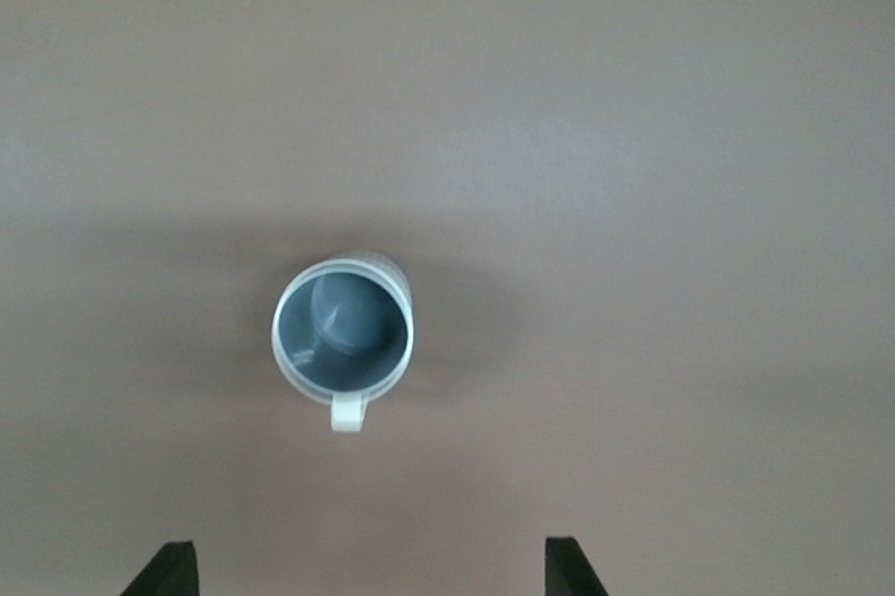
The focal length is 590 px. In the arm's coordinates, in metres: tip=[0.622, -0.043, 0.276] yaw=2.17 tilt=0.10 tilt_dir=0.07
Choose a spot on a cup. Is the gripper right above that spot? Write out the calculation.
Cup: pixel (343, 313)
Going straight down, the gripper lands at: (405, 371)
Gap right in the picture ≈ -0.048 m
Gap up in the picture ≈ 0.022 m
Picture right, in the arm's axes = (cos(yaw), sin(yaw)) = (cos(2.17), sin(2.17)) = (-0.564, 0.826)
Picture up, in the arm's axes = (-sin(yaw), cos(yaw)) = (-0.826, -0.564)
Move = gap right * picture right + gap up * picture up = -0.048 * (-0.564, 0.826) + 0.022 * (-0.826, -0.564) = (0.009, -0.052) m
Goal = tip + move = (0.622, -0.043) + (0.009, -0.052) = (0.631, -0.095) m
Distance to move = sqrt(0.009^2 + (-0.052)^2) = 0.053 m
Lined up (within 0.02 m)? 0.053 >= 0.02, so no
